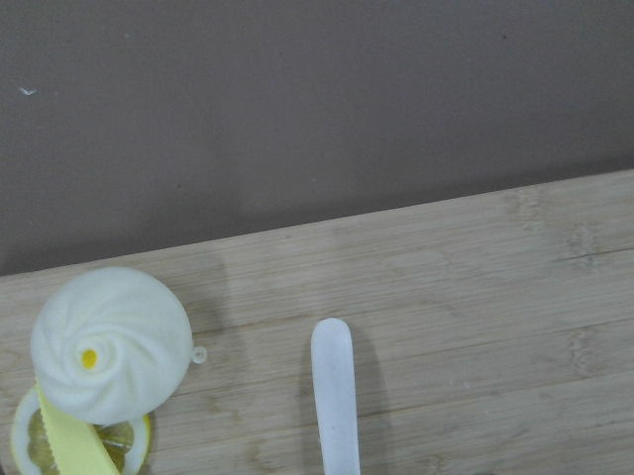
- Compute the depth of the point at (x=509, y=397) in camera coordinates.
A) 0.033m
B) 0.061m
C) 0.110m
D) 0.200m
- D
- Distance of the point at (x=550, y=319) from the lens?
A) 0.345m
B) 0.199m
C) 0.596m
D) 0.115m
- B
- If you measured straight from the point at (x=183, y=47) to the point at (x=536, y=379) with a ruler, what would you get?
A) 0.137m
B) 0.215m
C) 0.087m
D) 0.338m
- B
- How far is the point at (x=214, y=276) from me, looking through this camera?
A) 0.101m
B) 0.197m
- B
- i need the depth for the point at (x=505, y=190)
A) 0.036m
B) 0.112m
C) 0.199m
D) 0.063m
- C
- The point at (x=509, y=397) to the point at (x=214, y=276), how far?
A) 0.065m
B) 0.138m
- B
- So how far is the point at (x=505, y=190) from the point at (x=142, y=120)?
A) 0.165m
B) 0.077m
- A
